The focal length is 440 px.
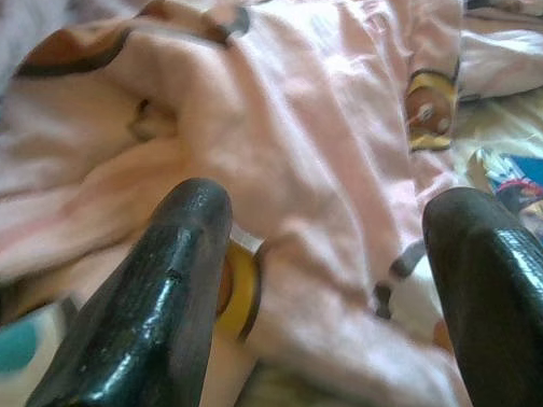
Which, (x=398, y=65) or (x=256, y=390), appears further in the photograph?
(x=398, y=65)

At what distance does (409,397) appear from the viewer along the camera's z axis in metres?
0.211

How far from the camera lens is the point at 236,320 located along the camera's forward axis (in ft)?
0.692

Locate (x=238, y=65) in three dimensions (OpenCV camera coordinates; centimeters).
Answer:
(-1.7, -7.4, 23.2)

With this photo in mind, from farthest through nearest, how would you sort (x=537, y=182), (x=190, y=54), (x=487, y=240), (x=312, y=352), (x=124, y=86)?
(x=537, y=182)
(x=124, y=86)
(x=190, y=54)
(x=312, y=352)
(x=487, y=240)

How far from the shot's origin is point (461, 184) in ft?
1.017

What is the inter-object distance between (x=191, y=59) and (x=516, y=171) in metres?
0.256

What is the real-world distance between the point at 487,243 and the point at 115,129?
0.783 feet

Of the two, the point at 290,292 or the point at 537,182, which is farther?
the point at 537,182

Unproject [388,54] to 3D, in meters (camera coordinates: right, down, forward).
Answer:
(0.090, -0.114, 0.327)

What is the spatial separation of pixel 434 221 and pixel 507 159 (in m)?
0.282

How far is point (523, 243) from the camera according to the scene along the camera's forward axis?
69 mm

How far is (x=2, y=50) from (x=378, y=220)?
280 millimetres

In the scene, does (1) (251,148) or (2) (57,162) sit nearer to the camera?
(1) (251,148)

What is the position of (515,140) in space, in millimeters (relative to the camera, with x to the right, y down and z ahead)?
(214, -55, 367)

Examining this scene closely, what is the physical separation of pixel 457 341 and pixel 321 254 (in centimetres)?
13.4

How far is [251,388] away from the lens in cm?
23.8

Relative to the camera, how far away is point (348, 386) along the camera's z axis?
20.9cm

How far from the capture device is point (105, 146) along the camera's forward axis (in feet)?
0.852

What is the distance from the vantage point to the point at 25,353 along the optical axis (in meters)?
0.191

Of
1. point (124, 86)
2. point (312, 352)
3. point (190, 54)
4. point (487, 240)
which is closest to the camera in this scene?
point (487, 240)

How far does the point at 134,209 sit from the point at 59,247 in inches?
1.57

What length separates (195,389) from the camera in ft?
0.249
